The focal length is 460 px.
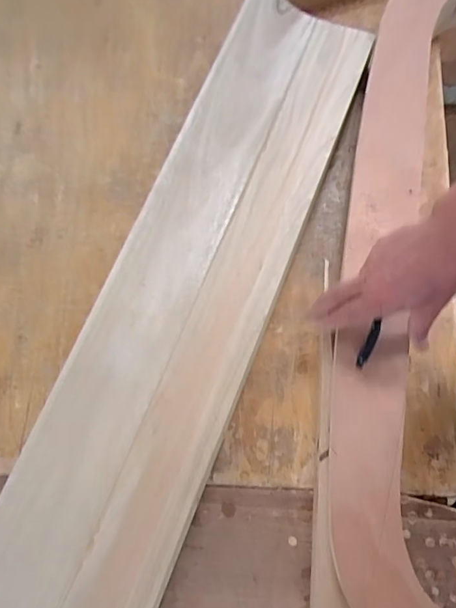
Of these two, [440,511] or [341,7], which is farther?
[341,7]

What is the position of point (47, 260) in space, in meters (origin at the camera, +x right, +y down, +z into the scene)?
(-0.234, -0.051, 0.638)

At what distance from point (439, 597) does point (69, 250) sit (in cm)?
60.9

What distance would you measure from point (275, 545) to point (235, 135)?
0.504 metres

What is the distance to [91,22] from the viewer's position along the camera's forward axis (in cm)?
83.3

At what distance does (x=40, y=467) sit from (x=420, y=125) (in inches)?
24.51

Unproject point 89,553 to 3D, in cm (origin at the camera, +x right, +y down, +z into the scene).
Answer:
(-13.8, 24.9, 42.9)

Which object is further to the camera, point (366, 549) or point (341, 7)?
point (341, 7)

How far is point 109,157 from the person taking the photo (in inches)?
28.07

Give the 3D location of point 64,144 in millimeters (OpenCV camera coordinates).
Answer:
(-231, -218, 724)

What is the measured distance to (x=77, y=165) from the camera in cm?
70.6

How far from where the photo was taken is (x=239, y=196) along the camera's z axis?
610 mm

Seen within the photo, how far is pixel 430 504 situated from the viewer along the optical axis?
18.57 inches

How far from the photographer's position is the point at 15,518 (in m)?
0.422

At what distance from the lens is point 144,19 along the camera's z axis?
0.844 metres

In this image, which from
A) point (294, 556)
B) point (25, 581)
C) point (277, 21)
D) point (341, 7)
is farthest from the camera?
point (341, 7)

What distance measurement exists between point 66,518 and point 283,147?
1.706 feet

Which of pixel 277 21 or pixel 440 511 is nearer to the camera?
pixel 440 511

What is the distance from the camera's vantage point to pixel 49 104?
2.489ft

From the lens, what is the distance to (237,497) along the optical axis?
48.8 cm

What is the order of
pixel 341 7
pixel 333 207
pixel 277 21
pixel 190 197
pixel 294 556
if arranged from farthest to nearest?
pixel 341 7
pixel 277 21
pixel 333 207
pixel 190 197
pixel 294 556

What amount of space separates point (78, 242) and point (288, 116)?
329 mm

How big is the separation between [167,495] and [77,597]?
5.02 inches
